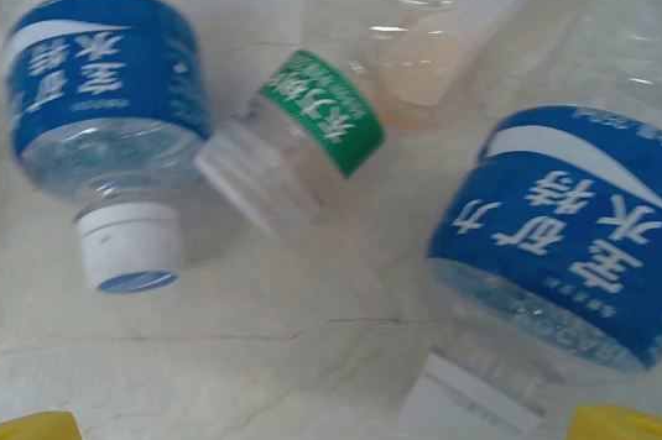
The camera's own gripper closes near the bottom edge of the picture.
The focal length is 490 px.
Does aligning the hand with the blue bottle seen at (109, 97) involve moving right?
nope
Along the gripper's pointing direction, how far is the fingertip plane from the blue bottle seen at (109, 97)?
75 millimetres
